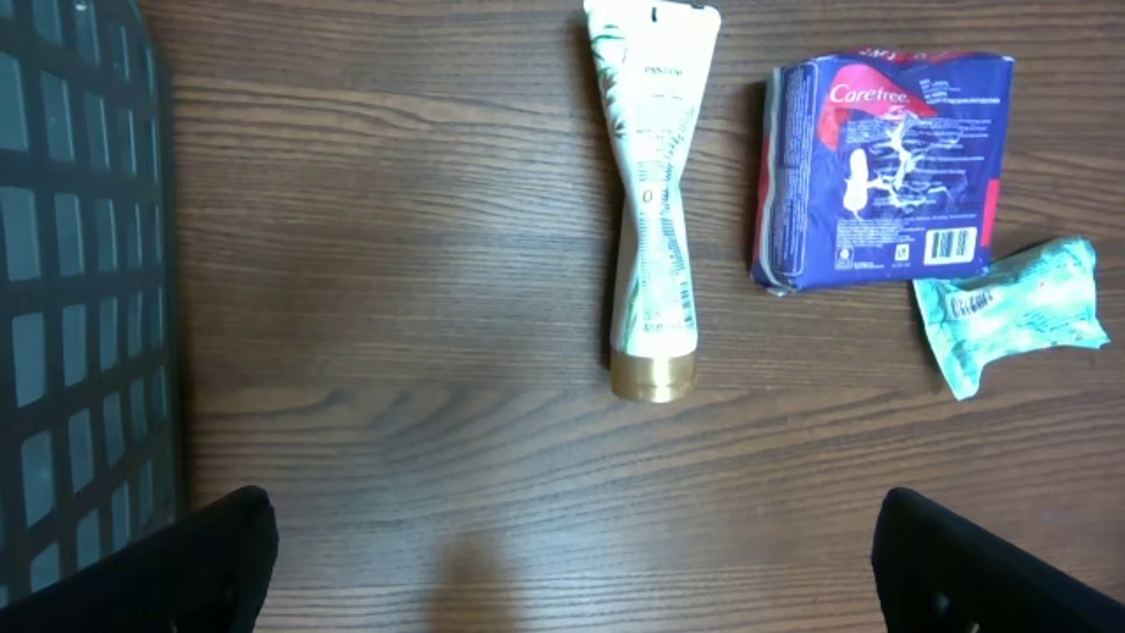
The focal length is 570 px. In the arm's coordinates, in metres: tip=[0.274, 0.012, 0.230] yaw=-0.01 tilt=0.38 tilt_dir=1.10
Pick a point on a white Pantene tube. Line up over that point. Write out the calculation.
White Pantene tube: pixel (651, 36)
Going straight down, the gripper lands at: (488, 329)
Error right in the image ≈ 0.078 m
Error up in the image ≈ 0.154 m
Image right, in the arm's axes = (cos(yaw), sin(yaw)) = (cos(-0.01), sin(-0.01)) = (1.000, -0.010)
Image up, in the arm's axes = (-sin(yaw), cos(yaw)) = (0.010, 1.000)
Move = error right × image right + error up × image up = 0.078 × (1.000, -0.010) + 0.154 × (0.010, 1.000) = (0.080, 0.153) m
Target = tip + move = (0.274, 0.012) + (0.080, 0.153) = (0.354, 0.165) m
Distance to move = √(0.080² + 0.153²) = 0.173 m
Lined up to begin with (within 0.02 m)? 0.173 ≥ 0.02, so no
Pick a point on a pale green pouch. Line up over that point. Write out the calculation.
Pale green pouch: pixel (1016, 310)
Going straight down, the gripper lands at: (488, 329)
Error right in the image ≈ 0.329 m
Error up in the image ≈ 0.013 m
Image right, in the arm's axes = (cos(yaw), sin(yaw)) = (cos(-0.01), sin(-0.01)) = (1.000, -0.010)
Image up, in the arm's axes = (-sin(yaw), cos(yaw)) = (0.010, 1.000)
Move = error right × image right + error up × image up = 0.329 × (1.000, -0.010) + 0.013 × (0.010, 1.000) = (0.329, 0.010) m
Target = tip + move = (0.274, 0.012) + (0.329, 0.010) = (0.603, 0.022) m
Distance to move = √(0.329² + 0.010²) = 0.329 m
Lined up to begin with (within 0.02 m)? 0.329 ≥ 0.02, so no
